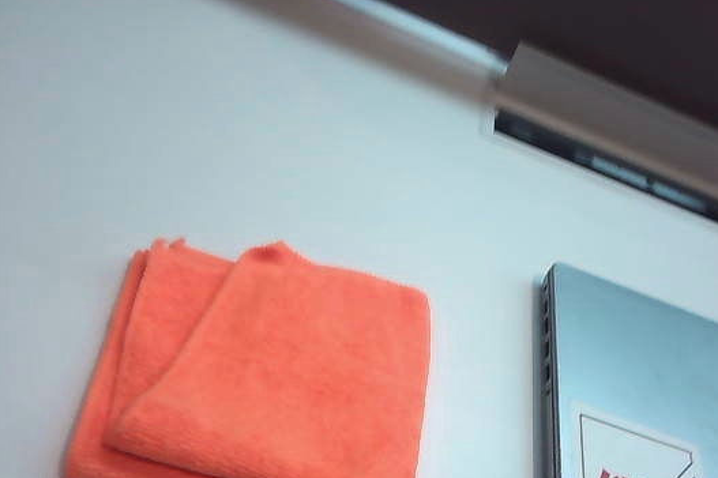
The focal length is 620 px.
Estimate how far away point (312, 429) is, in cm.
30.7
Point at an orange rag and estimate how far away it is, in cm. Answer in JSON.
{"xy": [259, 384], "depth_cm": 31.3}
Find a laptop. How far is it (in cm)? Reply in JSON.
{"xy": [691, 439], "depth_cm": 39.3}
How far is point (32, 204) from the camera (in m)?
0.353
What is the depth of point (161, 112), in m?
0.447
